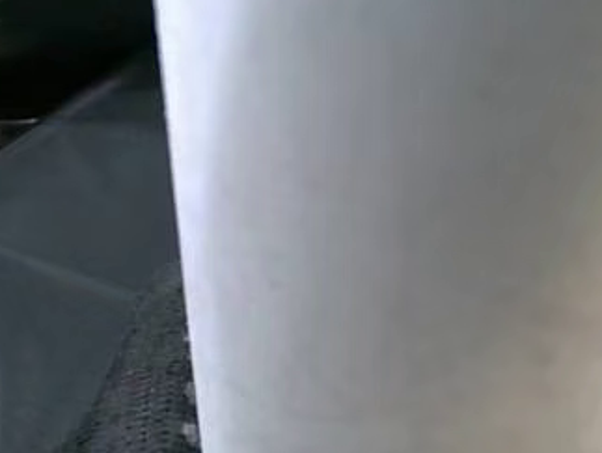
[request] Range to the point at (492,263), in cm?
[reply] About 5 cm from the camera.
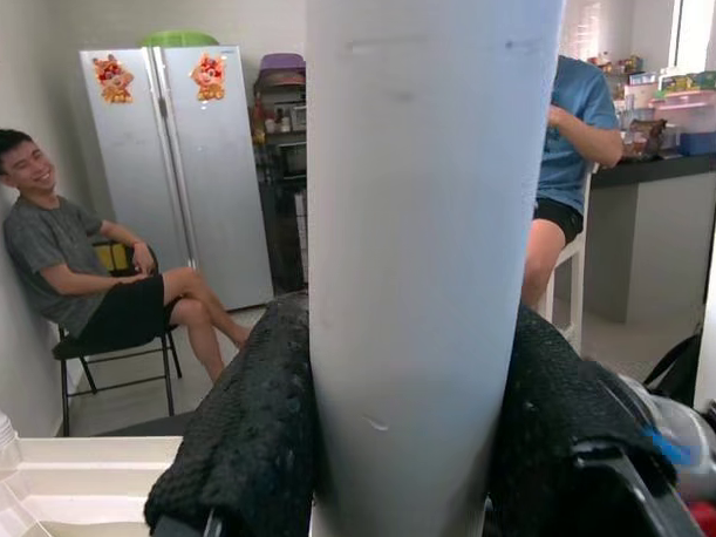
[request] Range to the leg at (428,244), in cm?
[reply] About 6 cm from the camera.
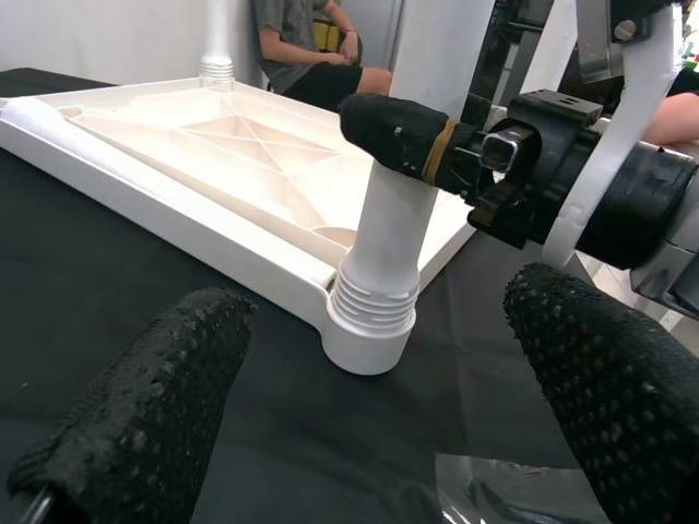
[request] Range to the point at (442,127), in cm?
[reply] About 18 cm from the camera.
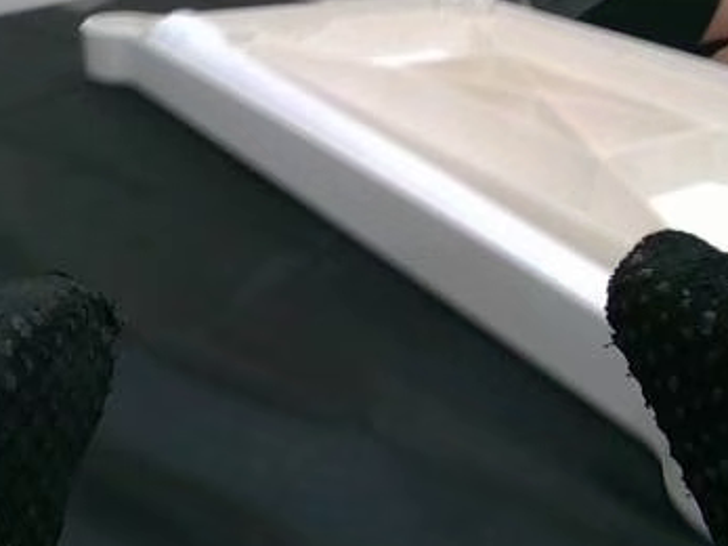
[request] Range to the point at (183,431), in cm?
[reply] About 26 cm from the camera.
